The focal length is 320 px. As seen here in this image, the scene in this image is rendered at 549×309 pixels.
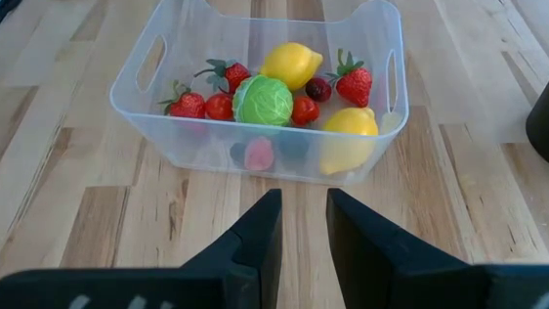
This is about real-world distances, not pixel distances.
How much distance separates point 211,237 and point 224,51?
7.91 inches

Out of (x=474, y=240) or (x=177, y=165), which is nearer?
(x=474, y=240)

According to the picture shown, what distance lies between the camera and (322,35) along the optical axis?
0.31 m

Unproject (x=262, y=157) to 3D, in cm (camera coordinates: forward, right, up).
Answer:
(23.9, -0.9, -0.2)

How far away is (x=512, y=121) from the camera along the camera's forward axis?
0.28 m

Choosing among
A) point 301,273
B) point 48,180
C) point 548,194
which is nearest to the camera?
point 301,273

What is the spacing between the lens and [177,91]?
310 millimetres

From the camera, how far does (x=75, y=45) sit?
0.37 meters

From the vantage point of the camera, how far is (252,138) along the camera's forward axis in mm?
217

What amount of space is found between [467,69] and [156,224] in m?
0.33

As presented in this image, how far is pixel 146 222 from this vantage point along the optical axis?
0.25m

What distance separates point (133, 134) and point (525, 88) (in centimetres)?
37.8

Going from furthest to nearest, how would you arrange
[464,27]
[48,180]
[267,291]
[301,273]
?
[464,27]
[48,180]
[301,273]
[267,291]

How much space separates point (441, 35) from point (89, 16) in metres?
0.42

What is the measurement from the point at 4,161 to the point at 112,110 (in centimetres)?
10.1

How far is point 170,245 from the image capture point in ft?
0.79

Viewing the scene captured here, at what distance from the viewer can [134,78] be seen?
24.3 cm

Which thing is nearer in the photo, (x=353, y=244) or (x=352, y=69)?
(x=353, y=244)

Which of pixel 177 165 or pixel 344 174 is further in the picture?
pixel 177 165

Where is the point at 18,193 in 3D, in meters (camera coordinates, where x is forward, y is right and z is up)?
(0.268, -0.216, -0.032)

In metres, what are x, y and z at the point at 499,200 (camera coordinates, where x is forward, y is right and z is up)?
(0.246, 0.176, -0.036)

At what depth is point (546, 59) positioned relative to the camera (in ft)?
1.05

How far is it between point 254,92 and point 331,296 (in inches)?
6.33
